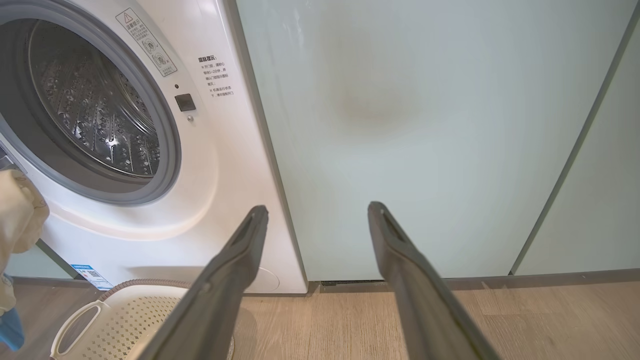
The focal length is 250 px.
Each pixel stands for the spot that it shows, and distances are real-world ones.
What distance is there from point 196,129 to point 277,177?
13.6 cm

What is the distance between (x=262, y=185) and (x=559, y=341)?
2.078 feet

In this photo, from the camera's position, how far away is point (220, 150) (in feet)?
1.161

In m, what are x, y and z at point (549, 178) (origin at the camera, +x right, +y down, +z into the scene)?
(0.345, -0.001, 0.351)

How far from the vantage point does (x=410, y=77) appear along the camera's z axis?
11.20 inches

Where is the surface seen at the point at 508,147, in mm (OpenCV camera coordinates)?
(260, -44, 327)

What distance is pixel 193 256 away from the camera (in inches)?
20.03

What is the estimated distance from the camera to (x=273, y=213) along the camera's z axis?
0.420 metres

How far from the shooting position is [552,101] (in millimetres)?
289

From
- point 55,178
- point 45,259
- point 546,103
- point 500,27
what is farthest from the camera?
point 45,259

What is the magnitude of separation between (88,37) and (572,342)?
0.927 meters

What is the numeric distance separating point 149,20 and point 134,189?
305 millimetres

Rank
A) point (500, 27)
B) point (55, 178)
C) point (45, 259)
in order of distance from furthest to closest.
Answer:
1. point (45, 259)
2. point (55, 178)
3. point (500, 27)

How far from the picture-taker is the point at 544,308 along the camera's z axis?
49.4cm

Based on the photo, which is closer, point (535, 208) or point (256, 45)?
point (256, 45)

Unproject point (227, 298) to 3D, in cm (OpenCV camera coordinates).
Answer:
(-2.5, 3.4, 6.9)

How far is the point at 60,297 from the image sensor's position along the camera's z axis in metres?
0.692

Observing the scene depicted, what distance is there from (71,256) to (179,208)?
373 millimetres

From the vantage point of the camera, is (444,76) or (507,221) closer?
(444,76)

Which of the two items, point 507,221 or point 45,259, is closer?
point 507,221

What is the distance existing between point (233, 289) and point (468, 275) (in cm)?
56.0

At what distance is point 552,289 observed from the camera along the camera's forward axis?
1.719 ft

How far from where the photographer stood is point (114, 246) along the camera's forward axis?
1.694 feet
